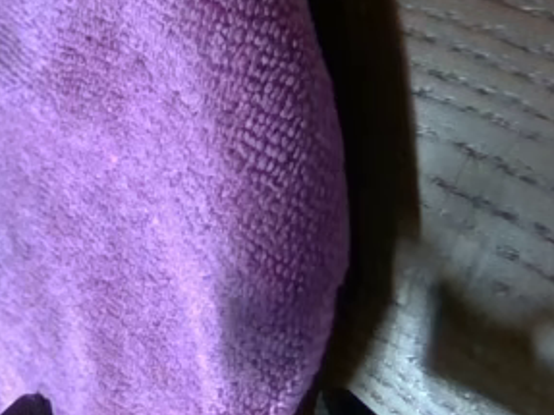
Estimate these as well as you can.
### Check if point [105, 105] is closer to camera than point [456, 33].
Nope.

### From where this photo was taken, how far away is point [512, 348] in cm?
About 9.5 cm.

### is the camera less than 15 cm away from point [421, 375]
Yep.

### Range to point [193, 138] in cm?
About 10.6 cm.

